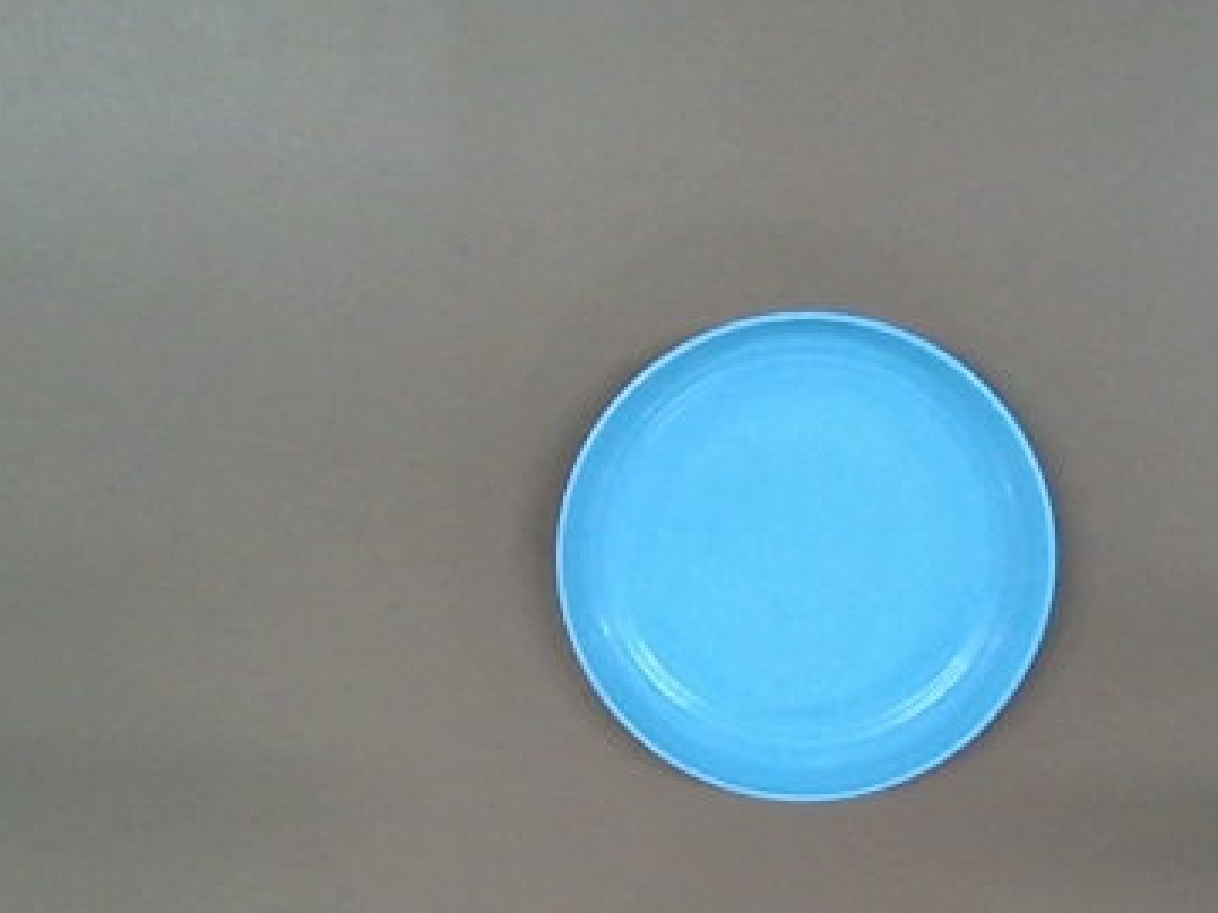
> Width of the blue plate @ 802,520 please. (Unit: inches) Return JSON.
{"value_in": 7.8}
